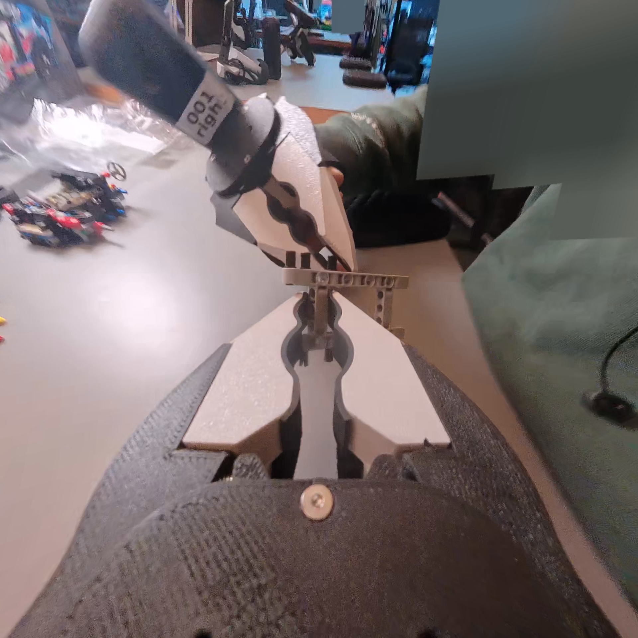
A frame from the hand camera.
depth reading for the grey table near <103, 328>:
228mm
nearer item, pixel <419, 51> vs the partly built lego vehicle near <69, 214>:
the partly built lego vehicle near <69, 214>
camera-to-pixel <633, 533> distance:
137mm
